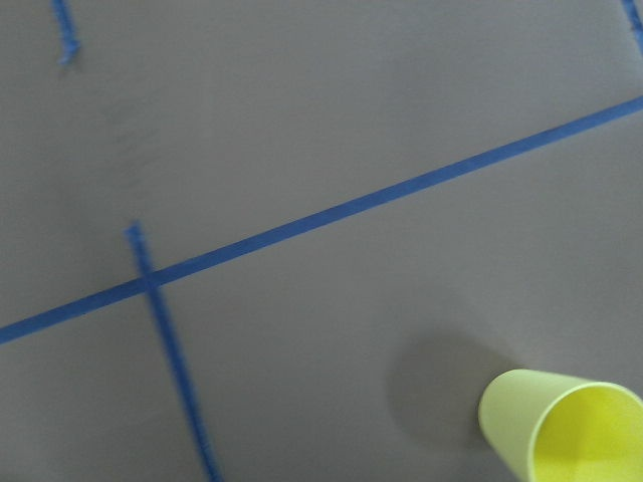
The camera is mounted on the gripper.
Along the camera's viewing axis, the point at (569, 52) is thirty-five centimetres out.
In the real scene, the point at (80, 451) and the point at (52, 164) are separated by eighteen centimetres, point to point.
The range from the camera to the point at (173, 261) is thirty centimetres.
The picture puts the point at (592, 300) at a depth of thirty-three centimetres.
A string stretched from the point at (592, 300) to the point at (569, 52) would measure eighteen centimetres.
The depth of the point at (416, 373) is thirty-two centimetres.
Along the camera's viewing axis, the point at (52, 164) is twenty-nine centimetres out.
